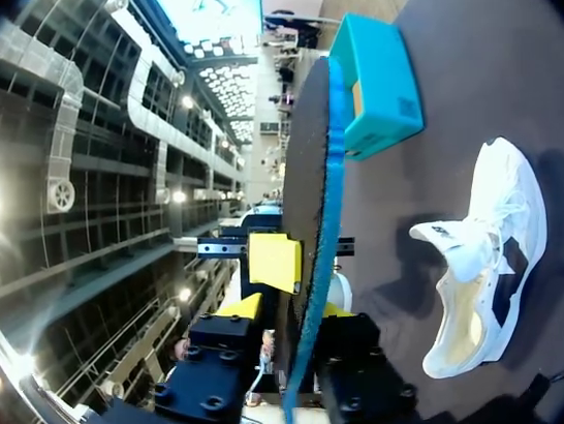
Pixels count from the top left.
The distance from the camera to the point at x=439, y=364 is 15.2 cm.
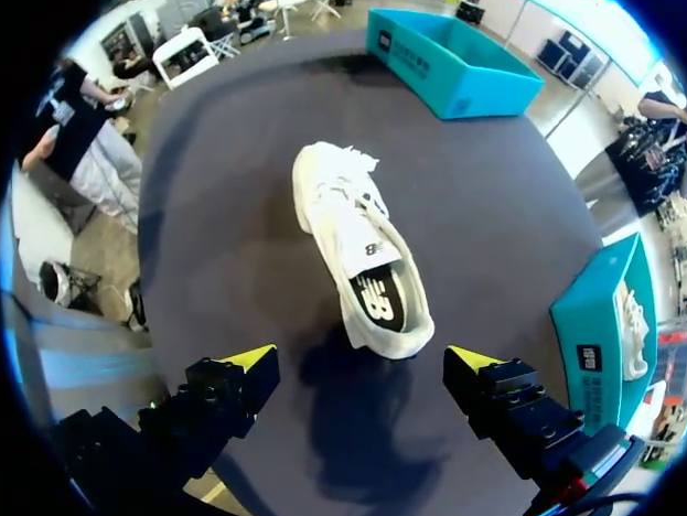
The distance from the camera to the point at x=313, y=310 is 28.8 cm.
